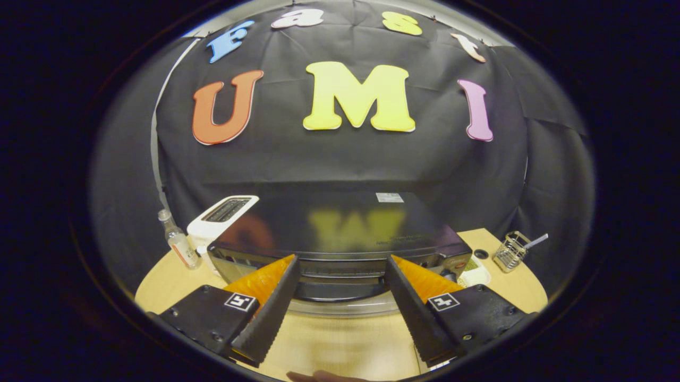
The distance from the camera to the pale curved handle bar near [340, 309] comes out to two hundred twenty millimetres.
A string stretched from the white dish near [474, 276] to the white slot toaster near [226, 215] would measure six hundred seven millimetres.
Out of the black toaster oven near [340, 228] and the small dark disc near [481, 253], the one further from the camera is the small dark disc.
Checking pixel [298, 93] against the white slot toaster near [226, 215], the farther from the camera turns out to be pixel [298, 93].
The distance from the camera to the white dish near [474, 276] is two hundred seventy-six millimetres.
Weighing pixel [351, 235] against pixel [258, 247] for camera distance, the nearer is pixel [258, 247].
